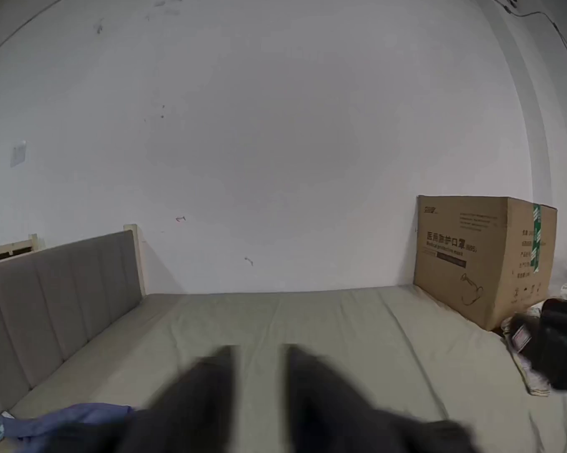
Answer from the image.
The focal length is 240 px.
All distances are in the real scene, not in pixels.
the point at (116, 307)–the point at (409, 312) distance:
1239mm
the point at (243, 269) range from camera:
1138mm
the point at (419, 294) distance to camera:
1054mm
the point at (419, 294) distance from the point at (102, 148):
1858mm
farther object (the point at (86, 237) | the point at (409, 312)):
The point at (86, 237)
